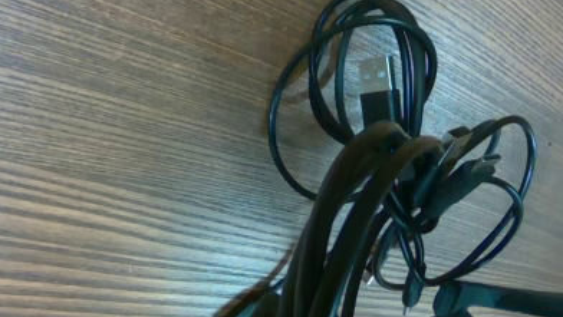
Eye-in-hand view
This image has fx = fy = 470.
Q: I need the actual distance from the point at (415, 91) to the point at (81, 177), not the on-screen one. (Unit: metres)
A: 0.151 metres
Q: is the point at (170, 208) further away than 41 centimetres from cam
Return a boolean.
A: false
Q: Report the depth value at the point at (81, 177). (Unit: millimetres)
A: 198 millimetres
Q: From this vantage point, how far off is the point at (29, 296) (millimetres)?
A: 213 millimetres
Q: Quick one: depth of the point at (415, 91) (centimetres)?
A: 21.1 centimetres
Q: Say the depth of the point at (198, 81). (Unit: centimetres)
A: 19.9 centimetres
